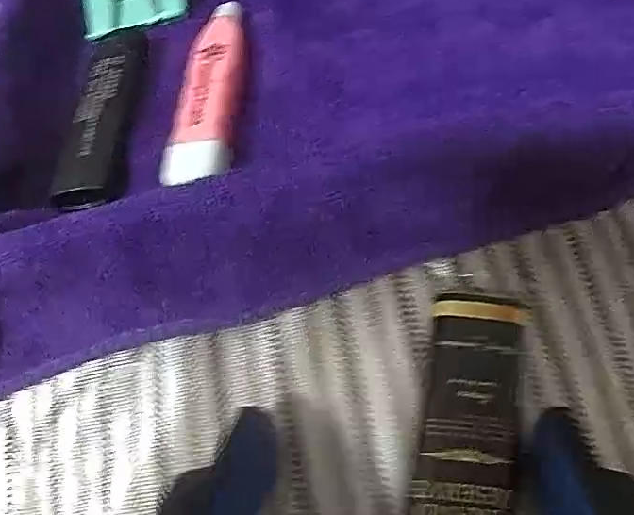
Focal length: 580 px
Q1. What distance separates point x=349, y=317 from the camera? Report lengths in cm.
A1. 14.0

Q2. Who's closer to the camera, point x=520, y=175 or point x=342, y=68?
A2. point x=520, y=175

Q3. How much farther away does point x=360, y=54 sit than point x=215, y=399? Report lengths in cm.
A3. 5.3

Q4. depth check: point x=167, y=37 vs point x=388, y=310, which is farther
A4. point x=167, y=37

